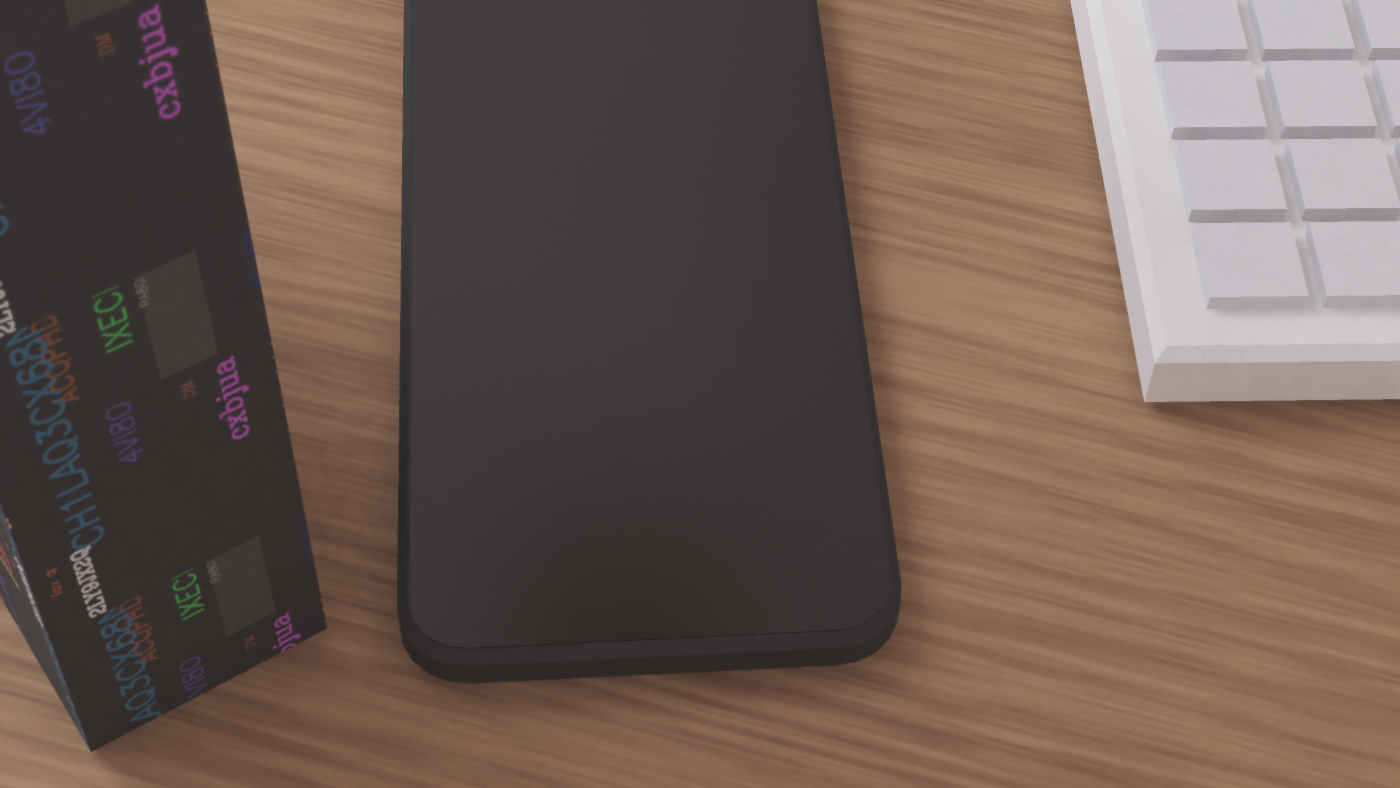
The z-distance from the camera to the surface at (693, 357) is 382 mm.
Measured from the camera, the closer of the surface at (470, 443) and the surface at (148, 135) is the surface at (148, 135).
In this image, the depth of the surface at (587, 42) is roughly 427 mm.
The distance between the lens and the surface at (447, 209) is 401 mm.
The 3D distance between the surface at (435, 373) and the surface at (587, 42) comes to 80 mm.
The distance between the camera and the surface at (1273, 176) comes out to 397 mm.
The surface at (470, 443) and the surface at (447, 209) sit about 50 mm from each other.
